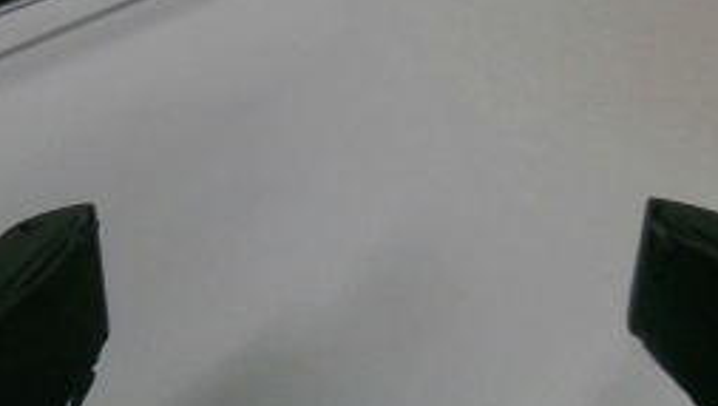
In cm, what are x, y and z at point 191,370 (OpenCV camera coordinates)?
(-3.9, 3.8, 13.9)

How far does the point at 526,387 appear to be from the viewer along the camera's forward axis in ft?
0.492

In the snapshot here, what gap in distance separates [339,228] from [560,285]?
0.061 m

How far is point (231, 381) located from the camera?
139 millimetres

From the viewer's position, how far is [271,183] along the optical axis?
0.174 meters

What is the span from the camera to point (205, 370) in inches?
5.49

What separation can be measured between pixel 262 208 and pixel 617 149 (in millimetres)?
115

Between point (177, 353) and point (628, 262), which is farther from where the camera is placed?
point (628, 262)

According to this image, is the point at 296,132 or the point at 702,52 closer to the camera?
the point at 296,132

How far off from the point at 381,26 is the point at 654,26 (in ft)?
0.356

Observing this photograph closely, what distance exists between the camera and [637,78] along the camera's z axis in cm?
22.6

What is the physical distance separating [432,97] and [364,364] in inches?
3.78

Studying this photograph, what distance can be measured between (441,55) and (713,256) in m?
0.150

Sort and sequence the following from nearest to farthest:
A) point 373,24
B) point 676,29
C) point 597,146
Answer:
point 597,146, point 373,24, point 676,29

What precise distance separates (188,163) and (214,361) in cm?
6.0

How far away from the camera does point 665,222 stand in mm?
88

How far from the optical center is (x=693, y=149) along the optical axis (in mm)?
208

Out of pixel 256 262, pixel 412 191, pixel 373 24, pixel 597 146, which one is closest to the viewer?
pixel 256 262

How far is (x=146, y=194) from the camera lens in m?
0.165

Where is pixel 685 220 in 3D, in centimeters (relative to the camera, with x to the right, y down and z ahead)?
(4.4, 0.2, 8.7)

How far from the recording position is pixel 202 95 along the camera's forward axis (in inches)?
7.49

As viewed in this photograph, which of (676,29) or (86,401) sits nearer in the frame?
(86,401)

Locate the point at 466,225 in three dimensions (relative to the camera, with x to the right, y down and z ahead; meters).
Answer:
(0.030, 0.006, 0.176)
